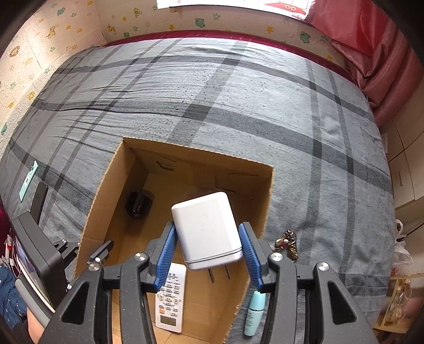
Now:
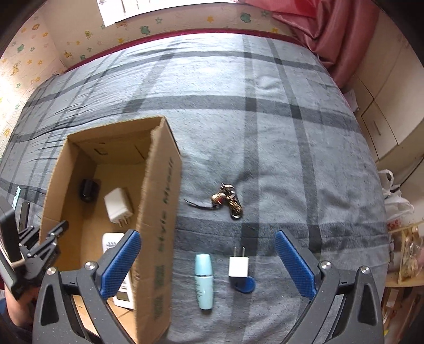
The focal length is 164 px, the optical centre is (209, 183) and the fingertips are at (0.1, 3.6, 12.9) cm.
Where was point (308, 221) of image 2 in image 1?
[340, 270]
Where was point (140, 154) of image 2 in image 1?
[215, 183]
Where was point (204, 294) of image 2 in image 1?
[253, 325]
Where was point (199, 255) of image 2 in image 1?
[257, 292]
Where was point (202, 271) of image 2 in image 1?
[257, 306]
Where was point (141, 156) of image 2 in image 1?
[215, 185]
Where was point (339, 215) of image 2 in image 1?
[360, 267]
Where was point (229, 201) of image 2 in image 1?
[289, 247]
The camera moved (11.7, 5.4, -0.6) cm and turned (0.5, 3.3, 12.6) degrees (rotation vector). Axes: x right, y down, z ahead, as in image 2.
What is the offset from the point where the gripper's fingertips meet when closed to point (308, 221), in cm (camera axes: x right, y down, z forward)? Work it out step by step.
Match in image 1: (340, 270)
Lens distortion: too large to triangulate
Depth by eye ≈ 23.5 cm
Right of the camera ≈ 16.8 cm
Down from the camera ≈ 6.3 cm
From the fingertips = (right, down, depth) - fingertips = (16.8, 6.3, 23.5) - (0.1, 3.6, 12.9) = (16.7, 2.7, 10.6) cm
Between the fingers? no
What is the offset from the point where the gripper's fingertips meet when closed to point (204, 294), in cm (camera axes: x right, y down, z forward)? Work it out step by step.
Match in image 1: (253, 325)
Lens distortion: too large to triangulate
Depth by eye ≈ 19.2 cm
Right of the camera ≈ -0.7 cm
Down from the camera ≈ 15.7 cm
From the fingertips = (right, down, depth) - fingertips = (-0.7, 15.7, 19.2) - (0.1, 3.6, 12.9) = (-0.8, 12.1, 6.3) cm
Between the fingers? no
